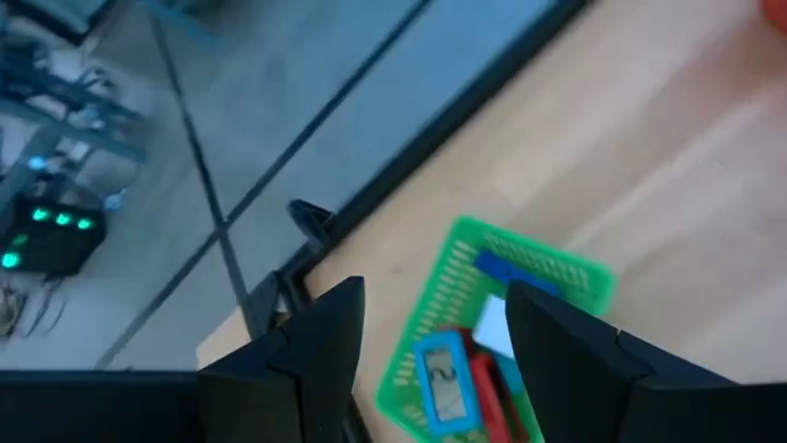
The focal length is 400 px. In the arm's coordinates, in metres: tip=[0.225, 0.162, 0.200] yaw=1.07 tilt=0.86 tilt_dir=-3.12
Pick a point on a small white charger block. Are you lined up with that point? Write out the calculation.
Small white charger block: pixel (490, 331)
Going straight down, the gripper lands at: (564, 346)
Gap right in the image ≈ -0.042 m
Gap up in the image ≈ 0.010 m
Image right, in the arm's axes = (cos(yaw), sin(yaw)) = (cos(1.07), sin(1.07)) = (0.480, 0.877)
Image up, in the arm's axes = (-sin(yaw), cos(yaw)) = (-0.877, 0.480)
Move = gap right × image right + gap up × image up = -0.042 × (0.480, 0.877) + 0.010 × (-0.877, 0.480) = (-0.029, -0.032) m
Target = tip + move = (0.225, 0.162) + (-0.029, -0.032) = (0.196, 0.130) m
Distance to move = √((-0.029)² + (-0.032)²) = 0.043 m
Lined up (within 0.02 m)? 0.043 ≥ 0.02, so no
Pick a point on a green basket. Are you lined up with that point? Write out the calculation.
Green basket: pixel (458, 289)
Going straight down, the gripper lands at: (564, 346)
Gap right in the image ≈ -0.069 m
Gap up in the image ≈ 0.044 m
Image right, in the arm's axes = (cos(yaw), sin(yaw)) = (cos(1.07), sin(1.07)) = (0.480, 0.877)
Image up, in the arm's axes = (-sin(yaw), cos(yaw)) = (-0.877, 0.480)
Move = gap right × image right + gap up × image up = -0.069 × (0.480, 0.877) + 0.044 × (-0.877, 0.480) = (-0.072, -0.039) m
Target = tip + move = (0.225, 0.162) + (-0.072, -0.039) = (0.153, 0.123) m
Distance to move = √((-0.072)² + (-0.039)²) = 0.082 m
Lined up (within 0.02 m)? 0.082 ≥ 0.02, so no
